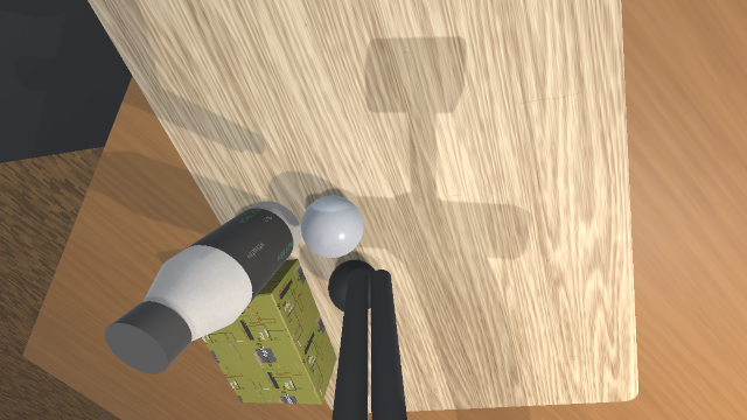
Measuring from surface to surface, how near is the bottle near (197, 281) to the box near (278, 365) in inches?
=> 0.2
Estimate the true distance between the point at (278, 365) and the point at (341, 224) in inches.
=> 5.5
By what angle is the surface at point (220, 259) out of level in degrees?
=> 90
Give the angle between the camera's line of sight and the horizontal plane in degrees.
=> 65
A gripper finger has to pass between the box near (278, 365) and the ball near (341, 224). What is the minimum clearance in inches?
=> 1.5
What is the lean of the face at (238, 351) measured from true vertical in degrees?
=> 90
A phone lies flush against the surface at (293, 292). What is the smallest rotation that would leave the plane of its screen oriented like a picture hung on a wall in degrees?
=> 0
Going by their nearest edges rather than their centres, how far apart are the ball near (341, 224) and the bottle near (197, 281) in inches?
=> 0.6
